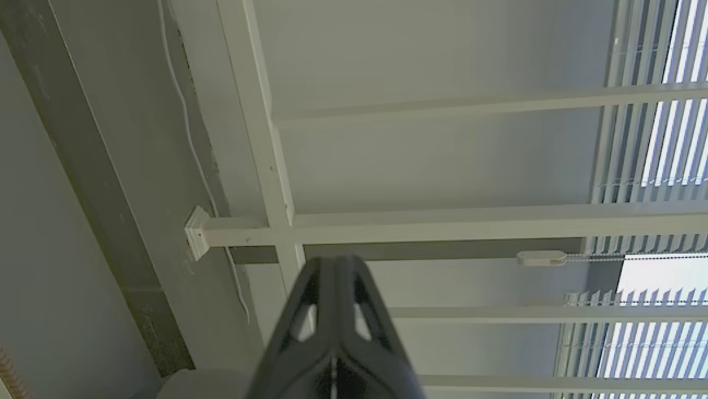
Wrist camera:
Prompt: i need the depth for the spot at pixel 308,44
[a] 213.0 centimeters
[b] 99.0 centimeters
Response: [b] 99.0 centimeters

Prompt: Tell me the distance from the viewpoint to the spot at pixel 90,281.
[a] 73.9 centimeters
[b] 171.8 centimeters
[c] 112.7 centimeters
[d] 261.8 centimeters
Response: [a] 73.9 centimeters

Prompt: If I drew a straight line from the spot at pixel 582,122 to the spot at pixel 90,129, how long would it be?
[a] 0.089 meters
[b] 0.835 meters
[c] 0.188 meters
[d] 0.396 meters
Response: [b] 0.835 meters

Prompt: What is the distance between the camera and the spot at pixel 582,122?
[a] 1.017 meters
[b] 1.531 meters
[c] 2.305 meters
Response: [a] 1.017 meters

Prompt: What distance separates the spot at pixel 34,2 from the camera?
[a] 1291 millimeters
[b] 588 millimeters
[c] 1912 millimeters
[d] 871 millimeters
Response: [b] 588 millimeters

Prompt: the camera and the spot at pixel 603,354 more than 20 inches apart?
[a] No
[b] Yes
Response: [b] Yes

